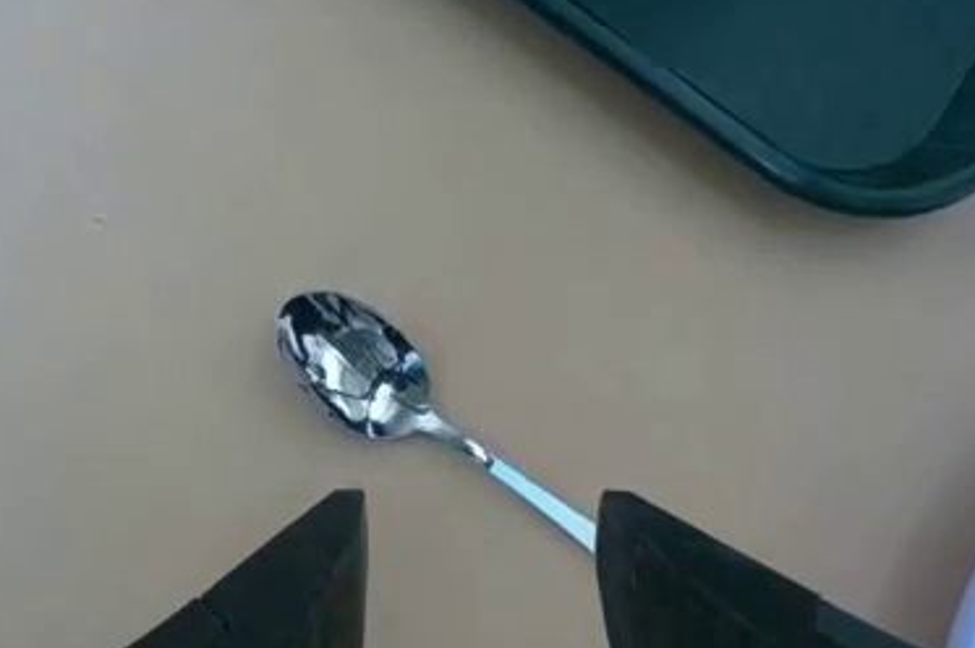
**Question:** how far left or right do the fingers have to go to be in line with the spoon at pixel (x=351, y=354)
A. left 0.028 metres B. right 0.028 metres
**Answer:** A.

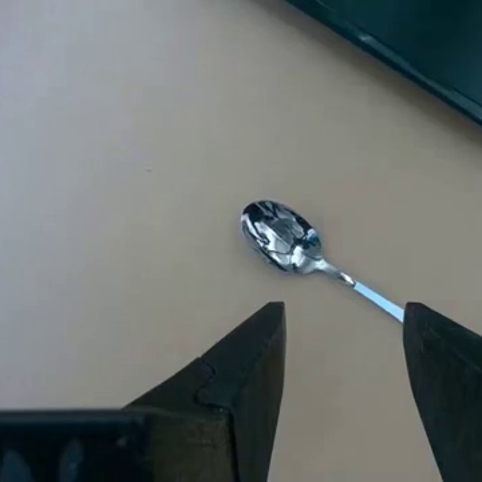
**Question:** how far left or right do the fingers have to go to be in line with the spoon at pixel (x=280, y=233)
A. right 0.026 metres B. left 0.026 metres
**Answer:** B.

